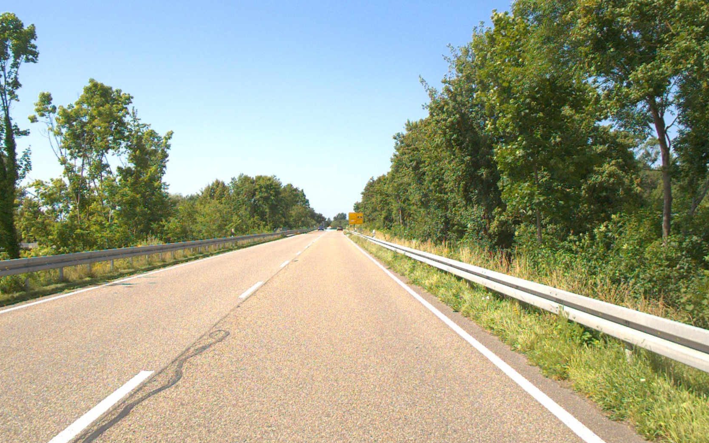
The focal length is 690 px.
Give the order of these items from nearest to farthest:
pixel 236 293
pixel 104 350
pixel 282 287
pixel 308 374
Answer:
pixel 308 374 < pixel 104 350 < pixel 236 293 < pixel 282 287

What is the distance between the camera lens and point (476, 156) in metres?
30.9

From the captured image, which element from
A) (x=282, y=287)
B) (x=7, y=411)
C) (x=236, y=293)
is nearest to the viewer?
(x=7, y=411)

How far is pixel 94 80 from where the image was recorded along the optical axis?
41.9 metres

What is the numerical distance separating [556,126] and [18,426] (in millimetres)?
19423

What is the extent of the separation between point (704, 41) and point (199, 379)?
38.9ft

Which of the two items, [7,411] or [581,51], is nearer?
[7,411]

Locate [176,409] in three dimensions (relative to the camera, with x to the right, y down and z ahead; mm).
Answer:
(-1500, 1511, 5807)

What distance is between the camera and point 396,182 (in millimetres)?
66773

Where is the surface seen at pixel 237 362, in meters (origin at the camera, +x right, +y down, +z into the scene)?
(-1.33, 1.53, 7.86)

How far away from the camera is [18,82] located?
33616 millimetres

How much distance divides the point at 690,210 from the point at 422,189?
83.1ft

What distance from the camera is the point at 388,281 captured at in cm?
1922

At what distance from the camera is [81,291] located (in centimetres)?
1573

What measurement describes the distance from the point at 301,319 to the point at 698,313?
6.02 m

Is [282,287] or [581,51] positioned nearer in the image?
[581,51]

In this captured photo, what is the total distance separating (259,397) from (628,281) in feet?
34.8

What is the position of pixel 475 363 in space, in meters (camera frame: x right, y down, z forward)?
(1.38, 1.55, 7.87)

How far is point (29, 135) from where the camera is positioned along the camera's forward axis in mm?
33775

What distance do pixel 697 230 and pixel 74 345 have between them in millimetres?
13816

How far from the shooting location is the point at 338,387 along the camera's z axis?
21.7 ft

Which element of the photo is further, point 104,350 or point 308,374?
point 104,350

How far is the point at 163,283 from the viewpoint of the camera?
18.0m
